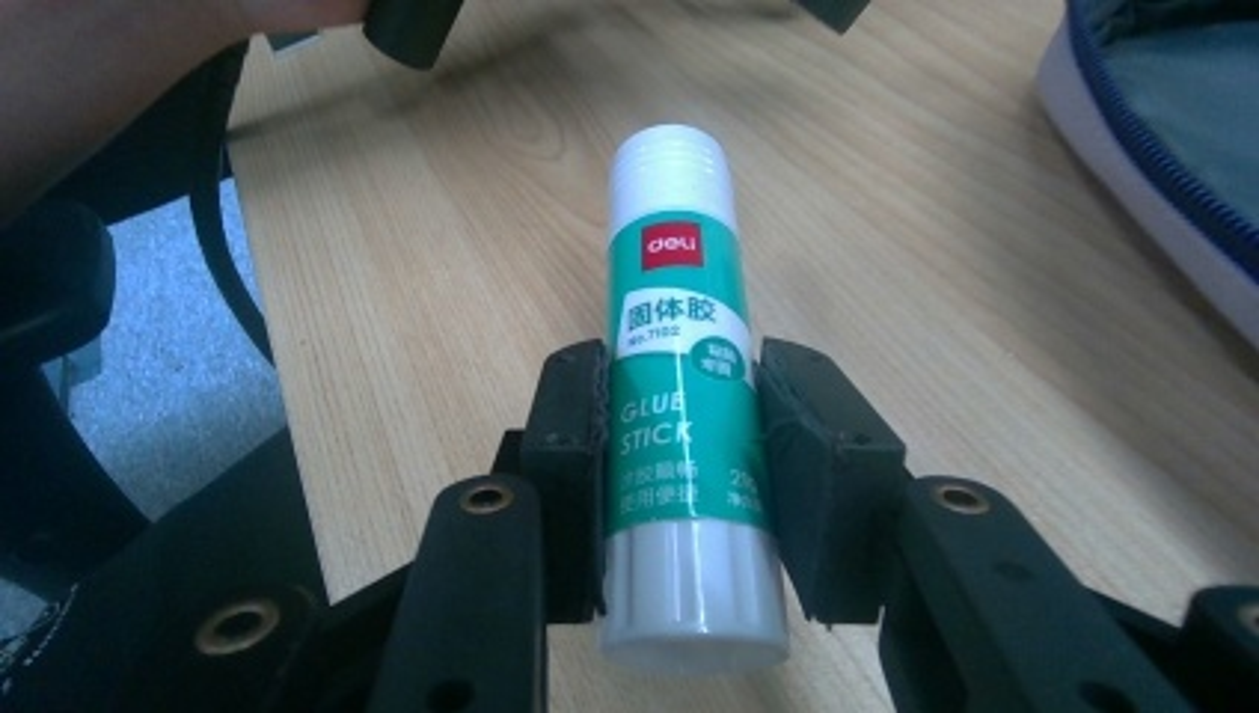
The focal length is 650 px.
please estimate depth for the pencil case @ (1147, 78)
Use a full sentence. The distance between the lens and the pencil case @ (1147, 78) is 166 mm.
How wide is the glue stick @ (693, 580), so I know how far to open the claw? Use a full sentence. The estimated width of the glue stick @ (693, 580) is 21 mm.
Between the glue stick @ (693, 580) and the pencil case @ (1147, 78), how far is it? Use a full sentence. The segment joining the pencil case @ (1147, 78) and the glue stick @ (693, 580) has a length of 185 mm.
